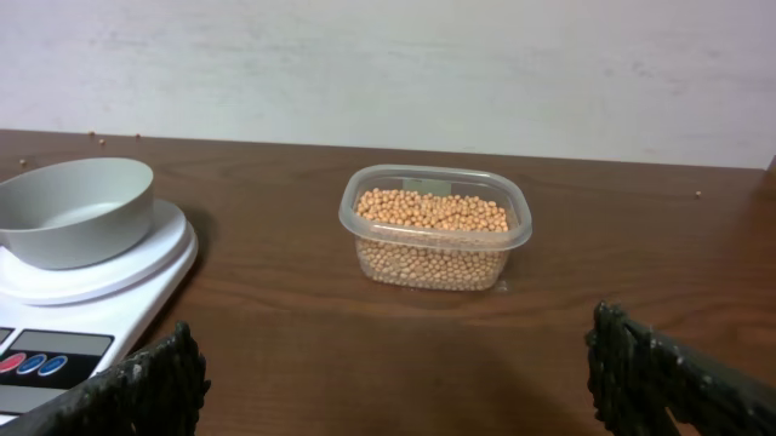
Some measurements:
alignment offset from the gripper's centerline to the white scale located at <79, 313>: 22 cm to the left, 11 cm down.
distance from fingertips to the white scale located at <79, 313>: 29 cm.
